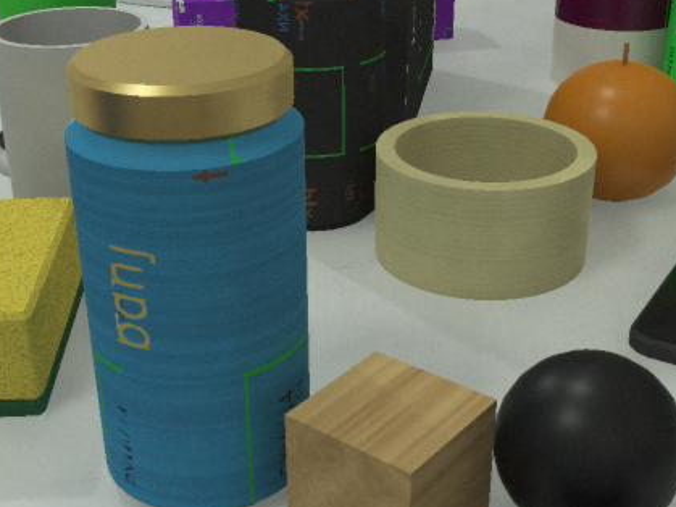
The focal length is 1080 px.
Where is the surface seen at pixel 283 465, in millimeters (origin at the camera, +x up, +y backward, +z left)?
(-63, -316, 16)

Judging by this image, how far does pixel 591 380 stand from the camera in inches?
11.30

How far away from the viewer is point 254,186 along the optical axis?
0.892 feet

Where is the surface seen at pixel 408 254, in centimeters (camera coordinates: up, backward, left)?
(0.0, -44.0, -2.9)

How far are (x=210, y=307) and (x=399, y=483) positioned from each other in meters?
0.066

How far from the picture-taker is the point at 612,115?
48.3 centimetres

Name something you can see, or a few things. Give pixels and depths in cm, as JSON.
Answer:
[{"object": "cube", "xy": [389, 469], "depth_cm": 27.3}, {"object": "jar", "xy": [192, 259], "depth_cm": 27.3}]

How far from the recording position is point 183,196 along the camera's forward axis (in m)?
0.265

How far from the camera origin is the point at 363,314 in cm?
42.5

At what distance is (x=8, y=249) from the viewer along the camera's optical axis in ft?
1.272

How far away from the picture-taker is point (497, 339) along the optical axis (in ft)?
1.335

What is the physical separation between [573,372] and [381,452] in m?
0.057

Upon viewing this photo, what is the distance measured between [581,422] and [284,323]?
0.274 ft

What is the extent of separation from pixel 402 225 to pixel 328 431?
0.546 feet

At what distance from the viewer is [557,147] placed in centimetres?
47.2
